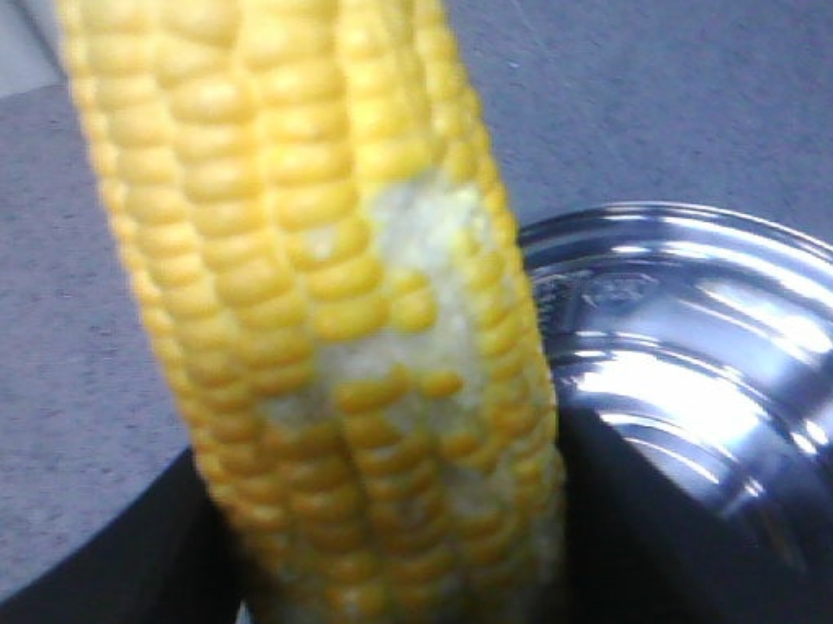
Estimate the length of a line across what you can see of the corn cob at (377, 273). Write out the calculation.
Real span: about 4.3 cm
Edge pixels: (152, 342), (513, 233)
Apparent span = sqrt((513 - 152)^2 + (342 - 233)^2) = 377 px
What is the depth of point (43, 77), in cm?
53.8
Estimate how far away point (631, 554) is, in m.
0.084
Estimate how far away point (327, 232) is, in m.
0.080
